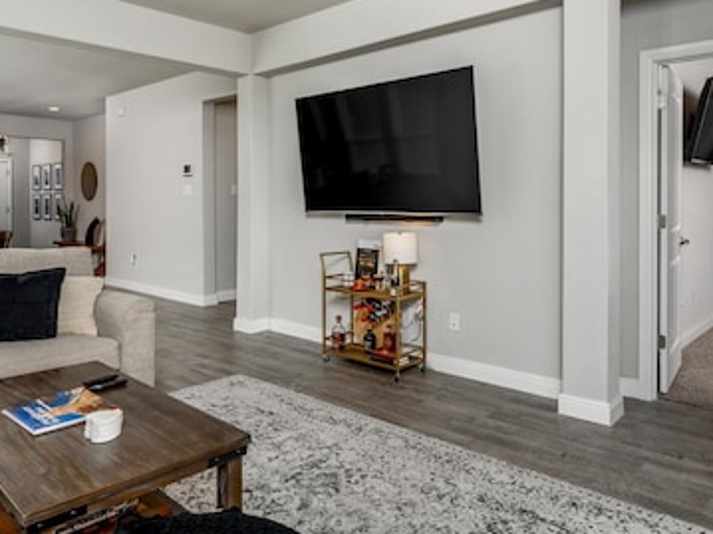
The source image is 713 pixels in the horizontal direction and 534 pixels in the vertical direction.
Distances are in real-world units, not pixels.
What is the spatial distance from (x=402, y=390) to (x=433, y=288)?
794 mm

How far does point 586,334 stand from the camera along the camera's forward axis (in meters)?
3.29

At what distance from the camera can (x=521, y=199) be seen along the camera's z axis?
3.70 m

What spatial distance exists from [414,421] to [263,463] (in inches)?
36.7

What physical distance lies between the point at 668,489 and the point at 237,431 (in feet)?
6.05

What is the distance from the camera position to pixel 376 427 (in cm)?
318

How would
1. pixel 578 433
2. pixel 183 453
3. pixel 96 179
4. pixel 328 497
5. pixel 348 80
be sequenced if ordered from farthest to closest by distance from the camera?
pixel 96 179 → pixel 348 80 → pixel 578 433 → pixel 328 497 → pixel 183 453

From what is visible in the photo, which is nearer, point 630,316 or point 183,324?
point 630,316

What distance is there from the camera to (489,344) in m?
3.97

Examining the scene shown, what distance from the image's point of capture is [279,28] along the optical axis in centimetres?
472

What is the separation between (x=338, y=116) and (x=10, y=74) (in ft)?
14.4

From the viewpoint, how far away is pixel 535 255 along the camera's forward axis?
3679 millimetres

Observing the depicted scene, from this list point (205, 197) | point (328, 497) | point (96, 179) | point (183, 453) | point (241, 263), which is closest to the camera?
point (183, 453)

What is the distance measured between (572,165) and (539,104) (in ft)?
1.82

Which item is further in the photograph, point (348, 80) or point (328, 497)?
point (348, 80)

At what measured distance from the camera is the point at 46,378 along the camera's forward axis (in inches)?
101

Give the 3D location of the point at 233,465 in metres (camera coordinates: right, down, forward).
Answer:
(-0.42, 0.67, 2.04)

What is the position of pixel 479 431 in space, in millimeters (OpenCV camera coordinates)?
(646, 854, 3172)

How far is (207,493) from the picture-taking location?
8.12 ft

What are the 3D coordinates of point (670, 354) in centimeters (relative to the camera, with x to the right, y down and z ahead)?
(204, 55, 389)

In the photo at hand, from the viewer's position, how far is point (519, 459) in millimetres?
2845

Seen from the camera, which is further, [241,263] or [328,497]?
[241,263]

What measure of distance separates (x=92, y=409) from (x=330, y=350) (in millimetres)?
2439
